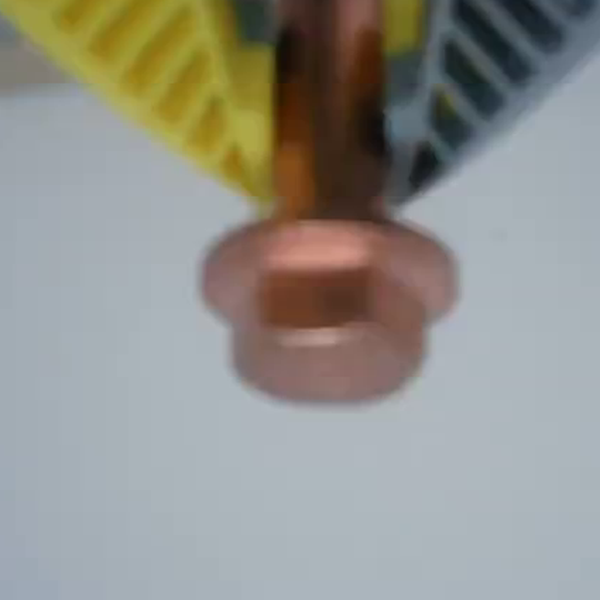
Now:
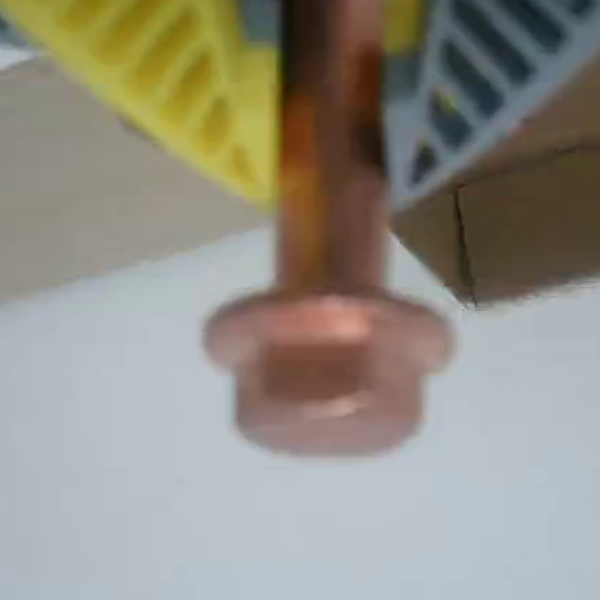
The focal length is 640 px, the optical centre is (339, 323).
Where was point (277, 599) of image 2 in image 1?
out of view
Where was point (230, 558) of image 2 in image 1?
out of view
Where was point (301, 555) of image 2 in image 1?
out of view
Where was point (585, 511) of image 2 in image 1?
out of view
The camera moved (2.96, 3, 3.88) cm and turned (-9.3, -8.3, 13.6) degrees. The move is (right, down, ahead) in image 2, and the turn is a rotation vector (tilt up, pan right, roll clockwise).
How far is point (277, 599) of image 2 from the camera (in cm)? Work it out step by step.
Same point in image 1: out of view, so can't triangulate
Depth ≈ 40.9 cm
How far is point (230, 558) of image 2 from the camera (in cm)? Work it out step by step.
Same point in image 1: out of view, so can't triangulate
Depth ≈ 40.6 cm
